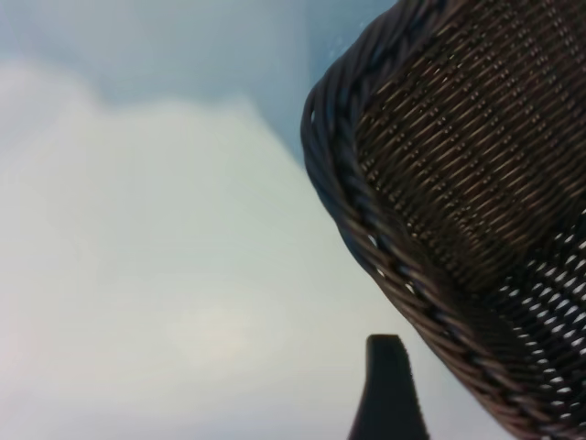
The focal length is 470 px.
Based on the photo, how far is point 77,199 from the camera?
17.9 centimetres

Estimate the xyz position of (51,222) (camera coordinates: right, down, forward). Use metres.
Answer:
(-0.092, 0.005, 0.178)

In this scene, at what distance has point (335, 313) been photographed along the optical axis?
0.686 ft

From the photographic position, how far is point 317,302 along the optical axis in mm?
206

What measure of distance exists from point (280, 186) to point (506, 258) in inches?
4.51

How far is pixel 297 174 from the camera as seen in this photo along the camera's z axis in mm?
195

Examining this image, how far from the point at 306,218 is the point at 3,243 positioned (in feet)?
0.376

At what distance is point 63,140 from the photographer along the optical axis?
6.87 inches

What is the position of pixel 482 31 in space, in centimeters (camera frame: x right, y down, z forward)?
(7.8, -7.5, 20.2)

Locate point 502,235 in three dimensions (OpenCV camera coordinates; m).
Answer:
(0.095, 0.013, 0.221)

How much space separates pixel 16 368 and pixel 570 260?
242 mm

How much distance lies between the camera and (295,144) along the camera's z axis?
19.3 centimetres

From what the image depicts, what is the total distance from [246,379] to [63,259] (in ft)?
0.293

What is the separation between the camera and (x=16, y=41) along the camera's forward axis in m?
0.166

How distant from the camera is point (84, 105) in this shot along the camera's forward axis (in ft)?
0.571

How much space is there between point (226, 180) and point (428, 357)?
0.128 m

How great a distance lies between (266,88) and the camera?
0.187m

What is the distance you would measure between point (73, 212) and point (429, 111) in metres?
0.150
